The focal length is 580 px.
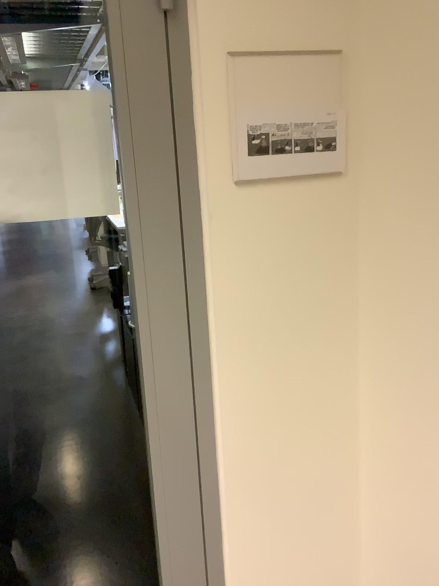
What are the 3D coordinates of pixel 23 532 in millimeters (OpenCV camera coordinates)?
(-817, 998, 2489)

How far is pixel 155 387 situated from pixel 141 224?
1.00 feet

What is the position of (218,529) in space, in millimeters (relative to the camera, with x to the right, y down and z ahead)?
(-2, 480, 1204)

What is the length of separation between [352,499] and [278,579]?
0.76 ft

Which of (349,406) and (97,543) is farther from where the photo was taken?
(97,543)

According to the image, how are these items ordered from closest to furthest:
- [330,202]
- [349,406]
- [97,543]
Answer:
1. [330,202]
2. [349,406]
3. [97,543]

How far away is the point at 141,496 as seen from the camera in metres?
2.65

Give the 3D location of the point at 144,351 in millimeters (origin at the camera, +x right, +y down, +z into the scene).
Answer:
(-138, 107, 1083)

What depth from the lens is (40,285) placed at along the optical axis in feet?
7.63

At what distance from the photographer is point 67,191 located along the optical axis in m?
1.02

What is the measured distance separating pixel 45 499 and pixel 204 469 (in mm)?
1792

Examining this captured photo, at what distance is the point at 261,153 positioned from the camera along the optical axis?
1026 mm

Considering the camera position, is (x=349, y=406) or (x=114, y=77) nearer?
(x=114, y=77)

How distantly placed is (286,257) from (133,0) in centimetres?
51

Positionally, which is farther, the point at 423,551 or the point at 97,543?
the point at 97,543

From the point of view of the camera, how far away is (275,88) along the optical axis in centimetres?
100

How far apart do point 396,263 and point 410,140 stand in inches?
8.4

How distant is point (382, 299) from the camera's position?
1.08 m

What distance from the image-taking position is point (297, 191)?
1.06m

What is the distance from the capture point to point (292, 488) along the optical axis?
1218 mm

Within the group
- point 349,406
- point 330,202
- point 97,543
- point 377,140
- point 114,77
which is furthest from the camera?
point 97,543

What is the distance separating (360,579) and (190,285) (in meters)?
0.78

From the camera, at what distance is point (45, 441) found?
124 inches
